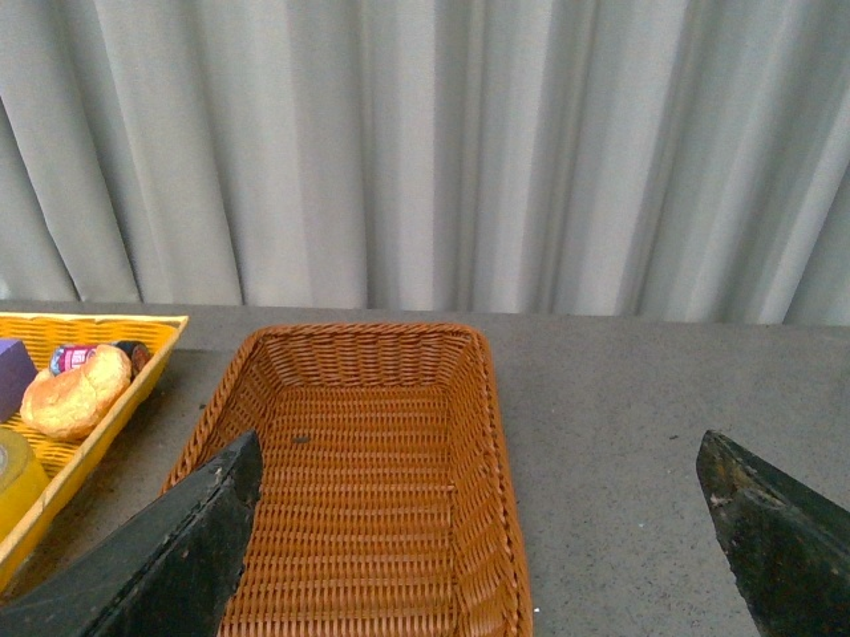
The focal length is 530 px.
Operator: How far does the hand need to go straight ahead to be even with the yellow basket at x=69, y=477?
1) 209mm 2) 924mm 3) 439mm 4) 99mm
Robot: 1
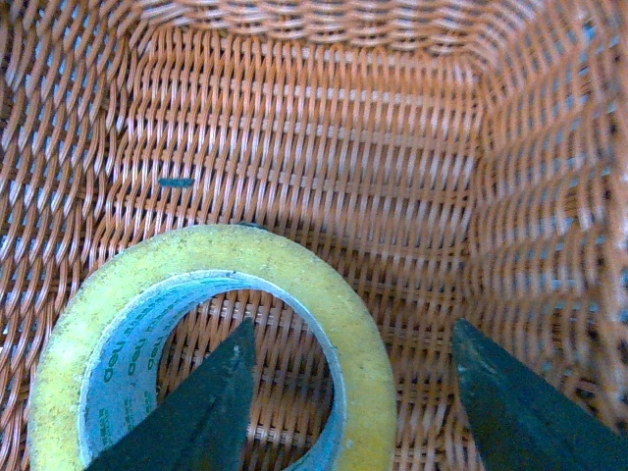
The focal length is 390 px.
Operator: How far does the hand need to go straight ahead to be even with the basket at x=433, y=142?
1) 101mm 2) 63mm 3) 40mm
Robot: 1
